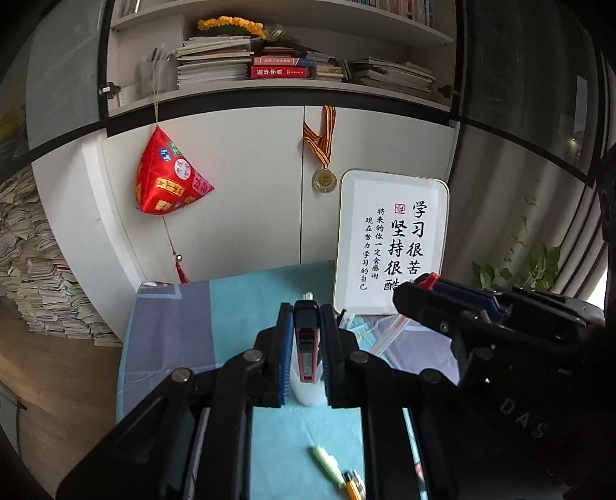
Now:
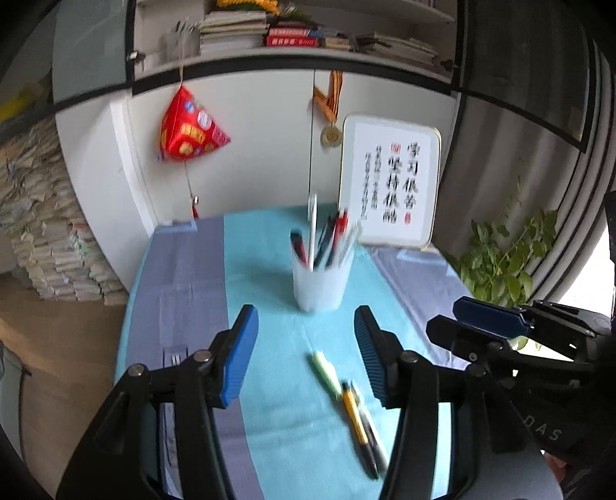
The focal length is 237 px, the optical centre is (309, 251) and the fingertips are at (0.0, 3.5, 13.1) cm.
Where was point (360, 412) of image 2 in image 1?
[361, 495]
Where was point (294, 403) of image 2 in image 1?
[298, 490]
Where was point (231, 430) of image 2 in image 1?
out of view
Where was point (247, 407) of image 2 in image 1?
[254, 492]
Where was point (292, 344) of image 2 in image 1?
[292, 436]
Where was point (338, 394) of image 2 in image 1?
[340, 482]
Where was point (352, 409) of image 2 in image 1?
[355, 495]
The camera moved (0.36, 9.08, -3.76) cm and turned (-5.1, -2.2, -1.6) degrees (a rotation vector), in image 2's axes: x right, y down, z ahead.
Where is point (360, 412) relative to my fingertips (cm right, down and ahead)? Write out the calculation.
Same point in image 1: (361, 495)
Lens distortion: too large to triangulate
Depth ≈ 21.2 cm
Right of the camera ≈ 5.6 cm
Down from the camera ≈ 17.8 cm
From the fingertips = (right, down, depth) - fingertips = (5.6, 17.8, 21.2) - (0.0, 3.5, 13.1) = (5.6, 14.3, 8.1) cm
Is that point where the fingertips would close? no
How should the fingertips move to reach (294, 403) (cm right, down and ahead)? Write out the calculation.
Same point in image 1: (298, 490)
Lens distortion: too large to triangulate
Depth ≈ 22.5 cm
Right of the camera ≈ -1.7 cm
Down from the camera ≈ 17.1 cm
From the fingertips = (right, down, depth) - fingertips = (-1.7, 17.1, 22.5) - (0.0, 3.5, 13.1) = (-1.7, 13.6, 9.4) cm
Is that point where the fingertips would close? no
